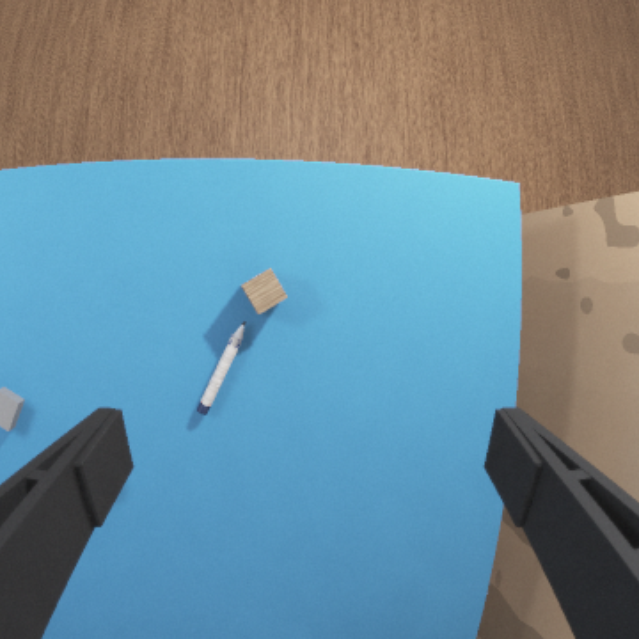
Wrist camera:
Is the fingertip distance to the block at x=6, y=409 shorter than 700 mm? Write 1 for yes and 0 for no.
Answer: 1
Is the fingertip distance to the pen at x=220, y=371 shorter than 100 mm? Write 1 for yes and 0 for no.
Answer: 0
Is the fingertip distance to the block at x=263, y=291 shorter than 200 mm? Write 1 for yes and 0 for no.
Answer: 0
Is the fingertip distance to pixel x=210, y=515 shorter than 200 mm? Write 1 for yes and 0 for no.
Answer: 0
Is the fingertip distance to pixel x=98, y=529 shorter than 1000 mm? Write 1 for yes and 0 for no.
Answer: 1
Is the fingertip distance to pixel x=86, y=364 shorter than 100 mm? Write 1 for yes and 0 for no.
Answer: 0
